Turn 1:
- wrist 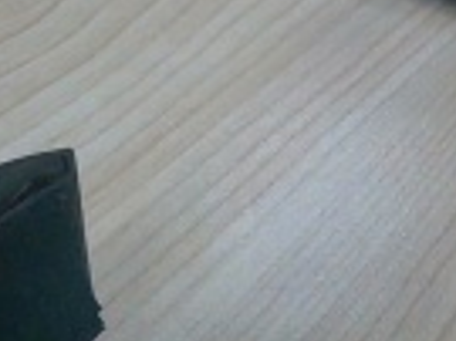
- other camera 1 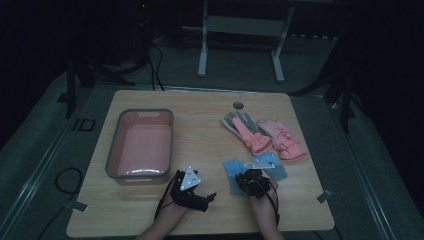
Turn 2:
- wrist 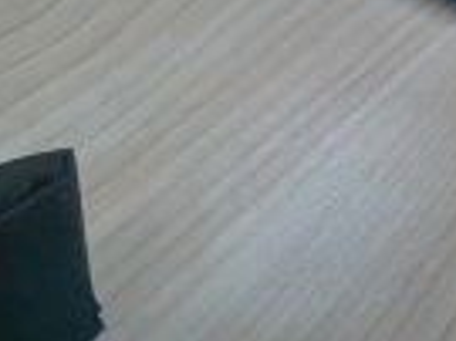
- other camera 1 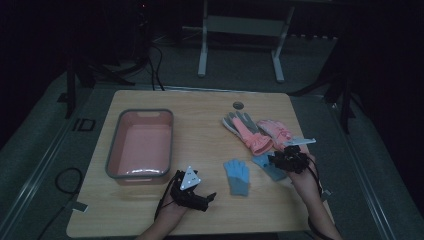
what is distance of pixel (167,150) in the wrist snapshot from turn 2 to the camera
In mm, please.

About 148mm.

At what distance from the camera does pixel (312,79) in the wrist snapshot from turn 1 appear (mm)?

About 157mm.

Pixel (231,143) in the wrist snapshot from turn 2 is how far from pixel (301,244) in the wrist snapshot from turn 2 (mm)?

About 28mm.

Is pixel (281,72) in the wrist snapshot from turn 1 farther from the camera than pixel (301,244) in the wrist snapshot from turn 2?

Yes.

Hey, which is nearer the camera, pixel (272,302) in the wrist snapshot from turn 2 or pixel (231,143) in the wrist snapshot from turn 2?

Pixel (272,302) in the wrist snapshot from turn 2.

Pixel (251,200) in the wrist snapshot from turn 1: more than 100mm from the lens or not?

Yes.

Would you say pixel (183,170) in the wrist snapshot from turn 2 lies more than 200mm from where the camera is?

No.

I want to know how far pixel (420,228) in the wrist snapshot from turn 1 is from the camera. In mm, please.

About 132mm.

